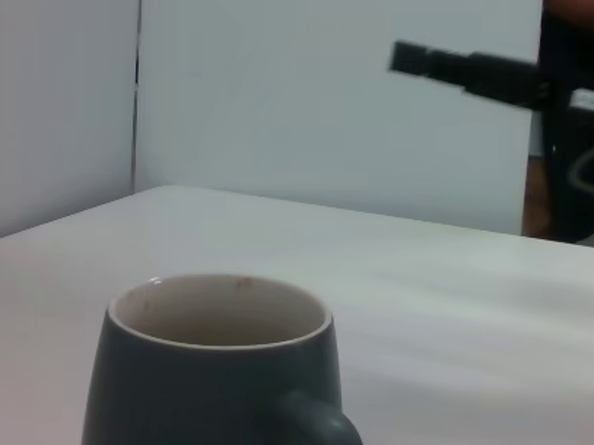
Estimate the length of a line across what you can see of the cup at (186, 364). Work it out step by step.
True span ≈ 8.0 cm
Edge pixels: (95, 364), (337, 364)
Span in the image = 337 - 95 = 242 px
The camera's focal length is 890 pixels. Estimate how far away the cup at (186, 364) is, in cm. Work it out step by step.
Depth = focal length × true span / span in the image = 890 × 8.0 / 242 = 29.4 cm
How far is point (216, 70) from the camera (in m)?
0.912
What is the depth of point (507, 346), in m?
0.529
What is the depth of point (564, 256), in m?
0.740
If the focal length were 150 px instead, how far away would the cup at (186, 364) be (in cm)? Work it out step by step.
Depth = focal length × true span / span in the image = 150 × 8.0 / 242 = 5.0 cm
